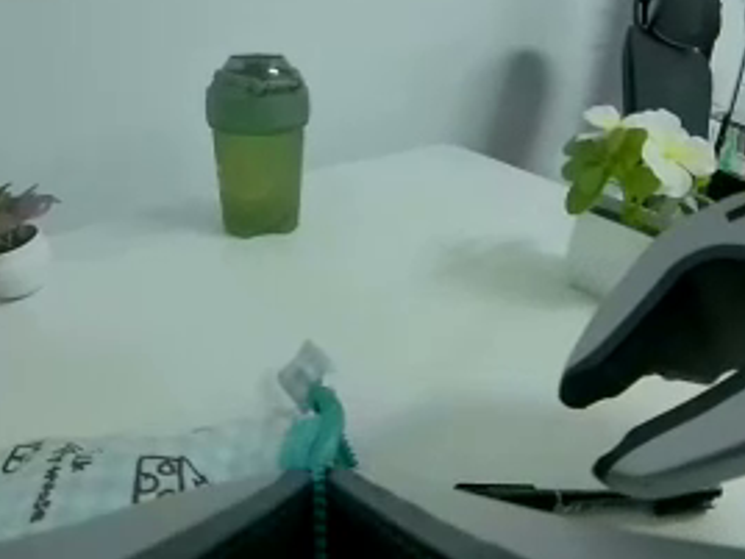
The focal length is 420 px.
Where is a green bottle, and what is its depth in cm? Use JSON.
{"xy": [254, 146], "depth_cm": 32.7}
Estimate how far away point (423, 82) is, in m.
0.69
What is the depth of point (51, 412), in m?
0.20
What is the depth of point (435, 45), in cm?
66.1
